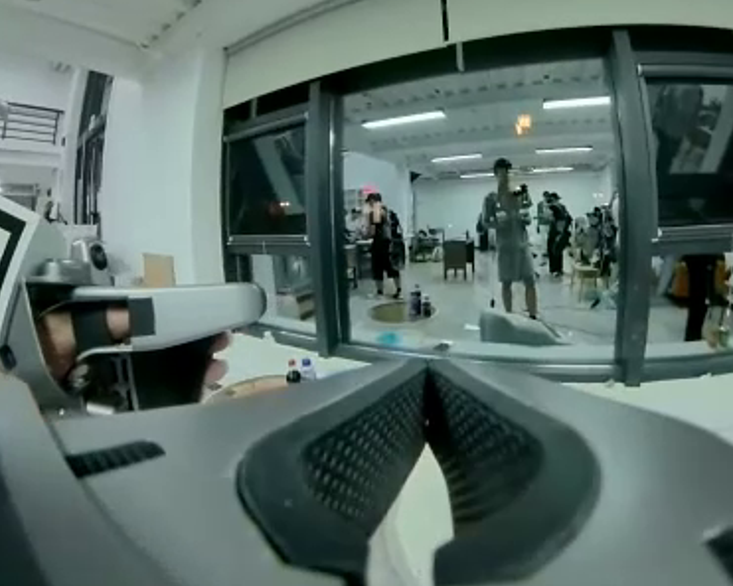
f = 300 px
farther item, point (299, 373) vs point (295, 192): point (295, 192)
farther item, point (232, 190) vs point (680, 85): point (232, 190)
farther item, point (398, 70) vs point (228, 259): point (228, 259)
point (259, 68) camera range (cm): 163
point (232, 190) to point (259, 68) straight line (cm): 90
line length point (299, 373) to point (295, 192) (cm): 109
